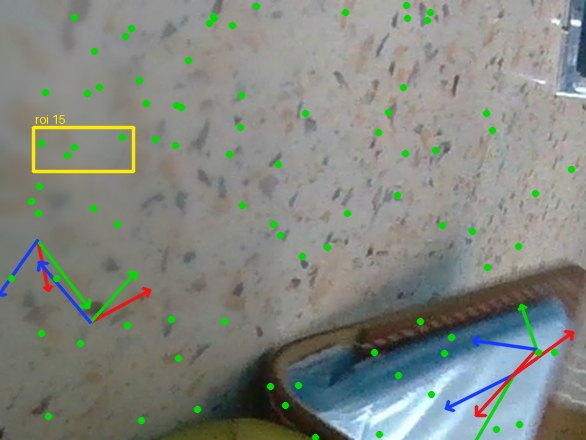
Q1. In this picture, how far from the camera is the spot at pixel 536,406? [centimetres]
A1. Its depth is about 13.4 cm.

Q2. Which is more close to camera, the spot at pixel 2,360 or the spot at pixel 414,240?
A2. Pretty sure it's the spot at pixel 2,360.

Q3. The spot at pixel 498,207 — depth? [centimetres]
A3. 15.3 cm from the camera.

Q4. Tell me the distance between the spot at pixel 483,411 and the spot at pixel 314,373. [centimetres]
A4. About 4.2 cm, straight-line.

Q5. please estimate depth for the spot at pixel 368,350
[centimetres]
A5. Somewhere near 10.0 cm.

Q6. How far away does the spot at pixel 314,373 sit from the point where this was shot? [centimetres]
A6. 9.3 cm, roughly.

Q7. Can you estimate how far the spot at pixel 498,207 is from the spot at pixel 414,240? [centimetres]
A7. The distance is about 4.0 cm.

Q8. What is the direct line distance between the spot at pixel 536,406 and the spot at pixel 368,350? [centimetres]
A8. About 5.3 cm apart.

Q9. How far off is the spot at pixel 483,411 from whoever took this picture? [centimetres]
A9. About 11.9 cm.

